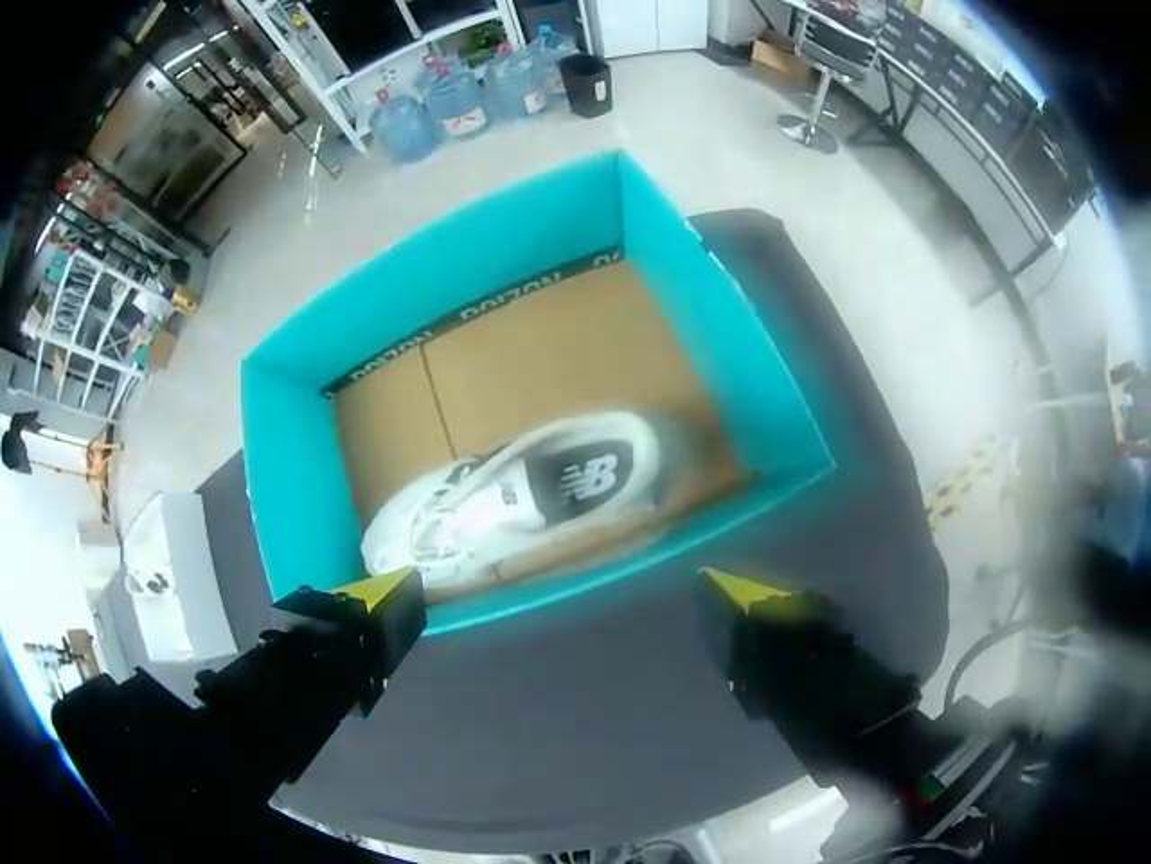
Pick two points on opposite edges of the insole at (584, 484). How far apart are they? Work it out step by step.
Physical size ≈ 5.1 cm
Opposite edges: (576, 447), (590, 510)
Apparent size = √((590 - 576)² + (510 - 447)²) = 65 px
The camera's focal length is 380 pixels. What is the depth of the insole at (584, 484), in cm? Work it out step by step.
Depth = focal length · physical size / apparent size = 380 · 5.1 / 65 = 29.8 cm
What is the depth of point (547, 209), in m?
0.282
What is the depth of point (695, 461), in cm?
33.3
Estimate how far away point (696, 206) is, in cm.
122.8
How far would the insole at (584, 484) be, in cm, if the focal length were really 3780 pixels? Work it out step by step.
Depth = focal length · physical size / apparent size = 3780 · 5.1 / 65 = 296.6 cm
